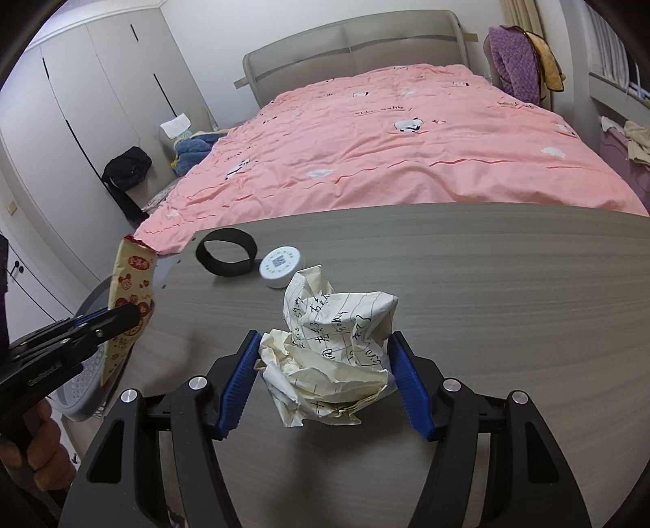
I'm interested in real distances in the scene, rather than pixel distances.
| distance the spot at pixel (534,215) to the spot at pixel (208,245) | 15 in |
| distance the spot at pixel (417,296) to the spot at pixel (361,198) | 12 in |
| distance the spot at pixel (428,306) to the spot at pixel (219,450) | 7 in |
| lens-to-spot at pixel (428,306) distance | 6 in |
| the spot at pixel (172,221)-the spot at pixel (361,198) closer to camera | the spot at pixel (361,198) |
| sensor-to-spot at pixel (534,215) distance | 7 in |
